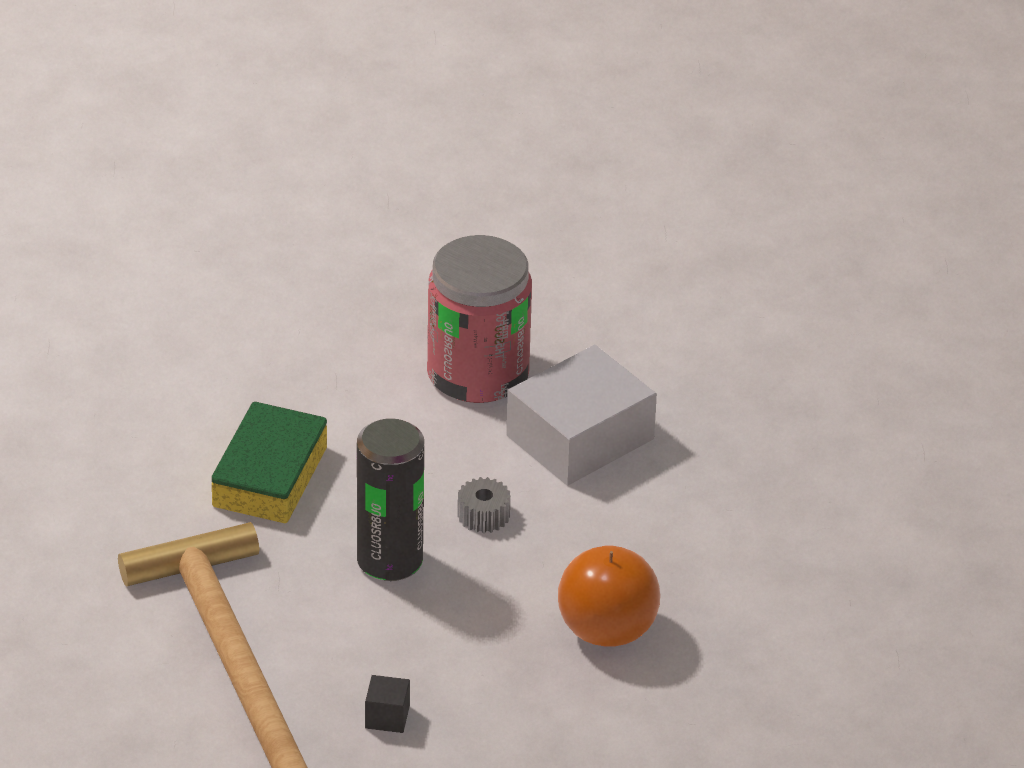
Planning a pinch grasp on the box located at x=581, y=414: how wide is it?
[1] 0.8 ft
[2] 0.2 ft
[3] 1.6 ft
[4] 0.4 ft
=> 4
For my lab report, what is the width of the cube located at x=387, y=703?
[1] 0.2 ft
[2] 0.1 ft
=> 2
